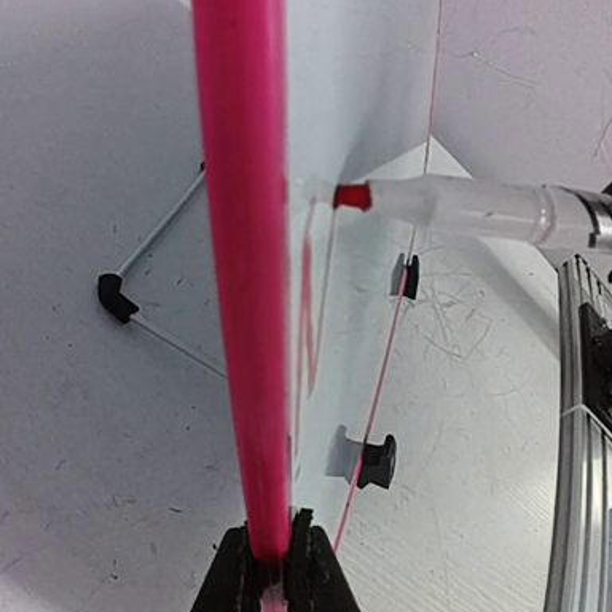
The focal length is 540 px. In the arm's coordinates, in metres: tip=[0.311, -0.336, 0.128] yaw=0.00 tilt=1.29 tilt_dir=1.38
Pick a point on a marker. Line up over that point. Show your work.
Marker: at (469, 207)
Where the gripper would land: (96, 605)
Error right in the picture ≈ -0.008 m (as if seen from straight overhead; perspective puts the point's pixel right of the landing spot)
Error up in the picture ≈ 0.031 m
Picture right, in the arm's axes = (cos(yaw), sin(yaw)) = (cos(0.00), sin(0.00)) = (1.000, 0.000)
Picture up, in the arm's axes = (-sin(yaw), cos(yaw)) = (0.000, 1.000)
Move = error right × picture right + error up × picture up = -0.008 × (1.000, 0.000) + 0.031 × (0.000, 1.000) = (-0.008, 0.031) m
New position = tip + move = (0.311, -0.336) + (-0.008, 0.031) = (0.303, -0.305) m
Length of the move = √((-0.008)² + 0.031²) = 0.032 m
Lined up before the move (within 0.02 m)? 0.032 ≥ 0.02, so no
